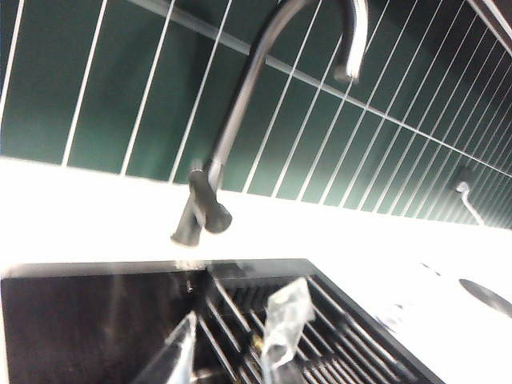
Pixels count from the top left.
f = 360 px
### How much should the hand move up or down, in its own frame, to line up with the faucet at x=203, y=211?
down 0.173 meters

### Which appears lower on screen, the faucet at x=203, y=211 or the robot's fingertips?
the robot's fingertips

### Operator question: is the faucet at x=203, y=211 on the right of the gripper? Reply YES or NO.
NO

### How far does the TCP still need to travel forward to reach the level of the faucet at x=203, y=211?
0.339 meters

